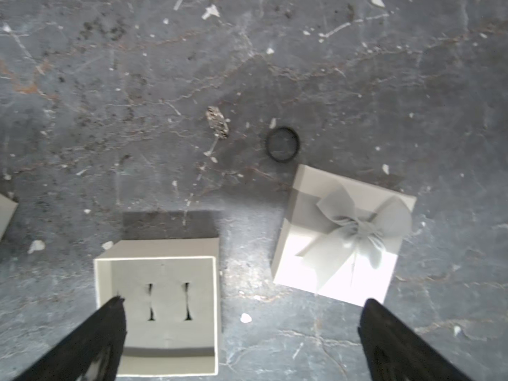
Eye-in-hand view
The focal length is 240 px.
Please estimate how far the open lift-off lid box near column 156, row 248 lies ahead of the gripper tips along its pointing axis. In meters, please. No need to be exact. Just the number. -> 0.06
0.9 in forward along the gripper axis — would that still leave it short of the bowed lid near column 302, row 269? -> Yes
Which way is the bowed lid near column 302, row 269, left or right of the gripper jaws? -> right
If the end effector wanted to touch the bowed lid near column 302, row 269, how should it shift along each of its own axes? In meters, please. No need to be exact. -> 0.04 right, then 0.03 down, then 0.05 forward
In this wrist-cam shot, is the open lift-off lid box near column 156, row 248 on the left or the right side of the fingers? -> left
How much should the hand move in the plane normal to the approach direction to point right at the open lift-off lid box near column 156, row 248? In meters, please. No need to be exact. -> 0.06 left, then 0.03 down
